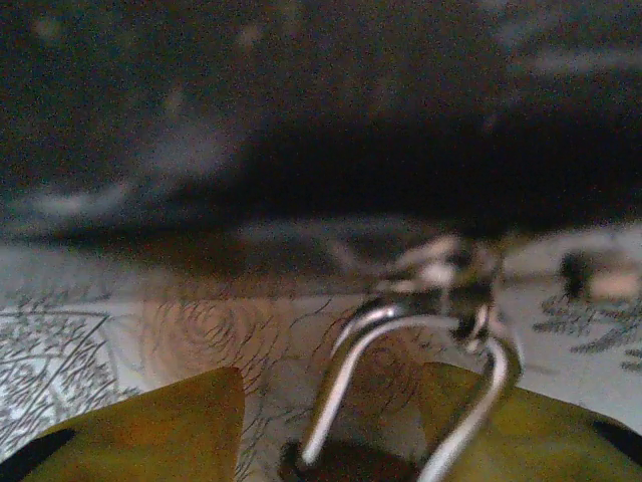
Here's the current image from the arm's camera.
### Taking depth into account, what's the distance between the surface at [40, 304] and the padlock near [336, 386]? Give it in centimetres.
8.3 centimetres

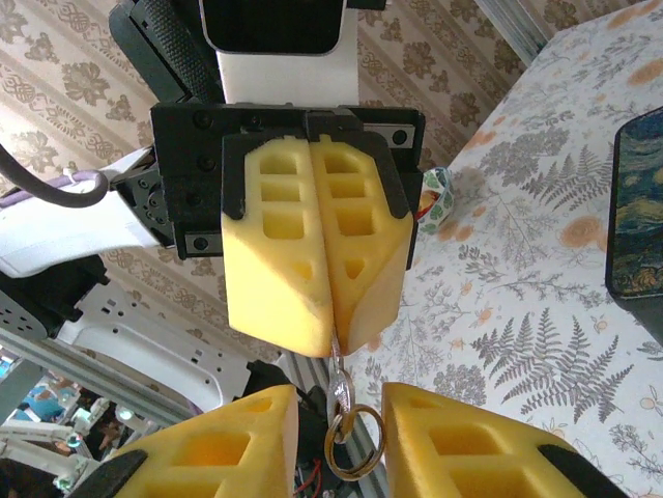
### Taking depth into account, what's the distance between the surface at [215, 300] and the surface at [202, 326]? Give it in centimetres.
5.9 centimetres

